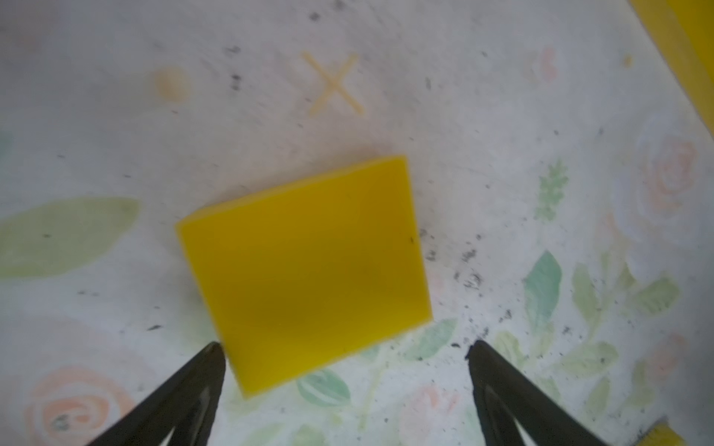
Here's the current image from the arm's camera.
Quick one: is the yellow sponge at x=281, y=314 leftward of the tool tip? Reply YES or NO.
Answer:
YES
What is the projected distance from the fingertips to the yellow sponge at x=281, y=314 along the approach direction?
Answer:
Close to 1.0cm.
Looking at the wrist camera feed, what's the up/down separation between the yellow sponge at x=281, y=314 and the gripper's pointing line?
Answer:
It's 1.1cm up.
